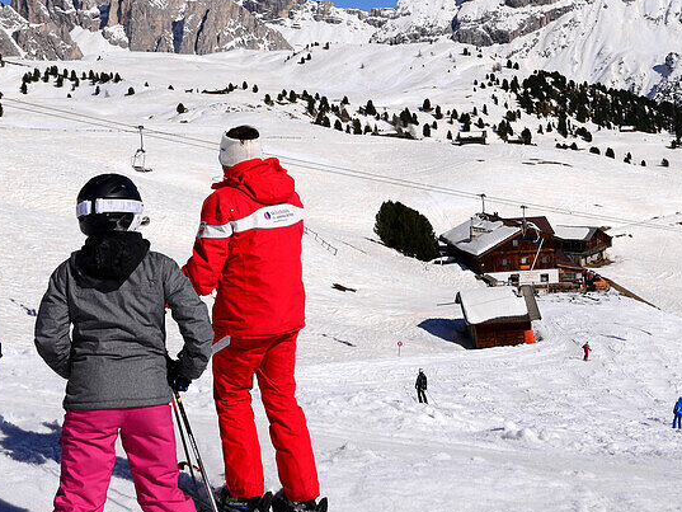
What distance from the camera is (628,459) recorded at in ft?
33.8

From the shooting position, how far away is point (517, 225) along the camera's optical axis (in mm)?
68080

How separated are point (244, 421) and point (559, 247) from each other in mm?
68756

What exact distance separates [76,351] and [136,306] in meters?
0.38

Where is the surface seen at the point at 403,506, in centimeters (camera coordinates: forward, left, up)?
(643, -50, -199)

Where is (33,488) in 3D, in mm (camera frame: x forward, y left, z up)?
(6586, 2408, -1825)

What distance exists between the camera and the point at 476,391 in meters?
24.1

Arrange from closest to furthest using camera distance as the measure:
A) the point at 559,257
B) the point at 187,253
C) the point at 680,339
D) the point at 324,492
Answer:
the point at 324,492 < the point at 680,339 < the point at 187,253 < the point at 559,257

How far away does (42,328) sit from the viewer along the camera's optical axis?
13.5ft

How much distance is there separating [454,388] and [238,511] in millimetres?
19213

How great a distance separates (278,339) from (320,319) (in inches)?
1326

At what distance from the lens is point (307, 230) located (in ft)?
194

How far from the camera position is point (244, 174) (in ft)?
17.7

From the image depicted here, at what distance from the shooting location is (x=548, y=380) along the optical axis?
2740 cm

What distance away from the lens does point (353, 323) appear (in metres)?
39.8

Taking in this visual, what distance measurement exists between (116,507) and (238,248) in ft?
7.56

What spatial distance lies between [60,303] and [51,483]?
10.5ft

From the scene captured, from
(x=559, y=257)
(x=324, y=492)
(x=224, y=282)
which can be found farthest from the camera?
(x=559, y=257)

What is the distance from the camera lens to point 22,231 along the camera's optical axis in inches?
1794

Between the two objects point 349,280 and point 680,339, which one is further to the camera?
point 349,280

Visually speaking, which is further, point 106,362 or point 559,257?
point 559,257

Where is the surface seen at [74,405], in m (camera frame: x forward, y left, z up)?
(4.13, 1.32, -0.74)

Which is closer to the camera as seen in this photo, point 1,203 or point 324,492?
point 324,492
